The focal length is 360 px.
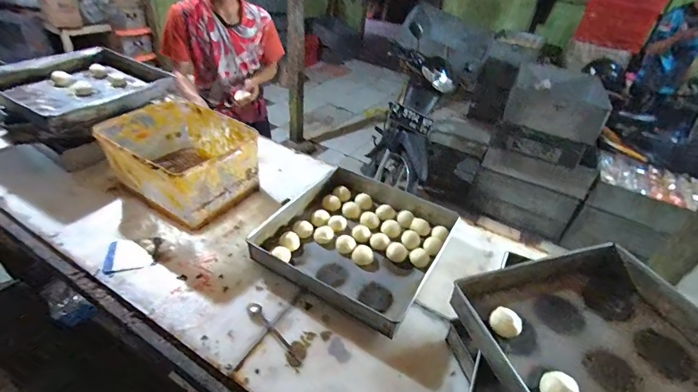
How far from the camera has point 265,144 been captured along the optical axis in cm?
122.2

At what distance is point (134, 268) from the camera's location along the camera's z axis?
2.856 feet

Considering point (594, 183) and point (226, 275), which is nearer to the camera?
point (226, 275)

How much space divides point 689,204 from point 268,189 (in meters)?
2.541

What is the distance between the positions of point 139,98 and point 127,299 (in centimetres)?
64.5

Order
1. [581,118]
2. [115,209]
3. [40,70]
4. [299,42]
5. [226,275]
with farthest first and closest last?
1. [299,42]
2. [581,118]
3. [40,70]
4. [115,209]
5. [226,275]

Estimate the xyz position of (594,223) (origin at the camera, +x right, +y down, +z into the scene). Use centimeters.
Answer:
(154.0, 17.6, 218.6)

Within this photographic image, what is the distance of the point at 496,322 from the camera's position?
61.4 centimetres

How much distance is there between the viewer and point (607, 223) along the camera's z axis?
2.143 m

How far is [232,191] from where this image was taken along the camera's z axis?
3.365ft

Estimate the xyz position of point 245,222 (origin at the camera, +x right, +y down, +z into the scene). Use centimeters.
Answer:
(-29.2, 7.6, 102.0)

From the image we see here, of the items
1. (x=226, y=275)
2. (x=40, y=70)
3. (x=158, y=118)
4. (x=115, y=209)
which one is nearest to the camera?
(x=226, y=275)

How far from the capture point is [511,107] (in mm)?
2246

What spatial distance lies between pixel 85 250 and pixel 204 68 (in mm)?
999

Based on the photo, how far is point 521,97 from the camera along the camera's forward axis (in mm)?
2205

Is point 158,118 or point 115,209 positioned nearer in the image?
point 115,209

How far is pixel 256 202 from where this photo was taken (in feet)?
3.499

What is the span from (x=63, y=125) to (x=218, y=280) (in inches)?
25.86

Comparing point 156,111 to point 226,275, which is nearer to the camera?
point 226,275

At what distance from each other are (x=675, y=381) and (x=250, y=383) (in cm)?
72.5

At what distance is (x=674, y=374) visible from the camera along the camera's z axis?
574 millimetres

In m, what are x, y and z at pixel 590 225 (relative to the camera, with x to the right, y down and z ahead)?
(1.526, 0.185, 2.201)

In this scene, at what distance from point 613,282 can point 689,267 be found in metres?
1.924
